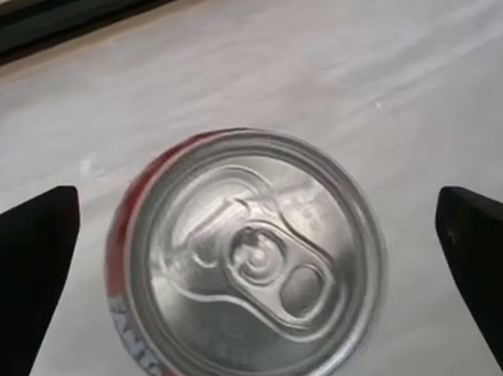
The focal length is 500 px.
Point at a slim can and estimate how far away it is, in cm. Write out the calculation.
Location: (246, 267)
Endpoints: (105, 258), (384, 258)
Apparent size = 384 − 105 = 279 px
Real size ≈ 5.9 cm
Depth = focal length × real size / apparent size = 500 × 5.9 / 279 = 10.6 cm
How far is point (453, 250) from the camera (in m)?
0.10
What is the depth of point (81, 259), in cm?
21.2
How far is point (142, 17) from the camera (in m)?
0.25
